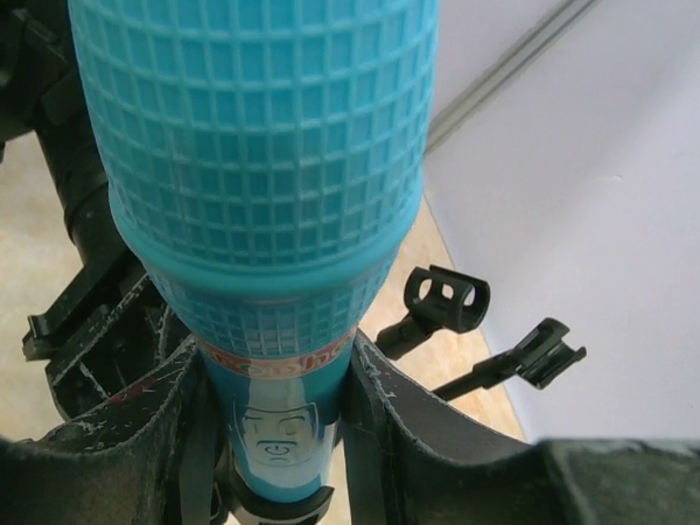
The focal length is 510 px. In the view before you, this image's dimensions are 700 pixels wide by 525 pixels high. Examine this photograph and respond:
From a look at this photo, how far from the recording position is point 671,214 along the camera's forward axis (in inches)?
25.99

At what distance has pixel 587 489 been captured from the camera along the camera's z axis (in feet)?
0.11

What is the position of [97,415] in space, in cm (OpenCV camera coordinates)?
(-4.1, 2.5, 7.8)

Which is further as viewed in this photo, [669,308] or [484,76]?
[484,76]

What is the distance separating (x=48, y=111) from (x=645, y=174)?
700 mm

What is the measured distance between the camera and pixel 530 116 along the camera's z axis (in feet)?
2.68

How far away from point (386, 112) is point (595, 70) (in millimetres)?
814

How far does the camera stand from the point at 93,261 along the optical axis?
183mm

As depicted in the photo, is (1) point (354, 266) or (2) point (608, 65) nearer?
(1) point (354, 266)

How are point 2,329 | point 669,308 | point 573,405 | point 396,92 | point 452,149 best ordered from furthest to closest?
point 452,149 → point 573,405 → point 669,308 → point 2,329 → point 396,92

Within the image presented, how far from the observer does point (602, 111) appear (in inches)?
29.10

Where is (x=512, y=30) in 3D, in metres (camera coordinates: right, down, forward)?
(0.246, -0.354, 0.800)

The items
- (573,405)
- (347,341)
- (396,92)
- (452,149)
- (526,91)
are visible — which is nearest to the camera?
(396,92)

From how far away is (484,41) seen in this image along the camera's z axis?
2.634 feet

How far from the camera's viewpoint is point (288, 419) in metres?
0.11

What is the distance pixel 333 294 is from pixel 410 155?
0.076ft

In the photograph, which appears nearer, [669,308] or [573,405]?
[669,308]

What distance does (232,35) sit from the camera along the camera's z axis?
0.167ft

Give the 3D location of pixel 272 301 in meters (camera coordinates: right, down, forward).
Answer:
(-0.011, 0.006, 0.073)

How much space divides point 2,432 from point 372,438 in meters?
0.32

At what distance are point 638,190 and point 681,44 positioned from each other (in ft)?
0.62

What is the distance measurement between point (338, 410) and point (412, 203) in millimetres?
66

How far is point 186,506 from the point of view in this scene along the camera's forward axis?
3.21 inches
